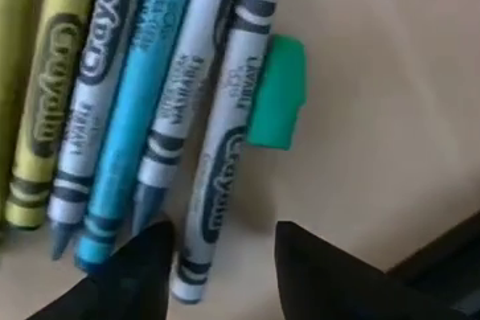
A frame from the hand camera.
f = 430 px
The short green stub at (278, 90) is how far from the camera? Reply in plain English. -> The z-distance from the camera to the short green stub at (278, 90) is 9.8 centimeters.
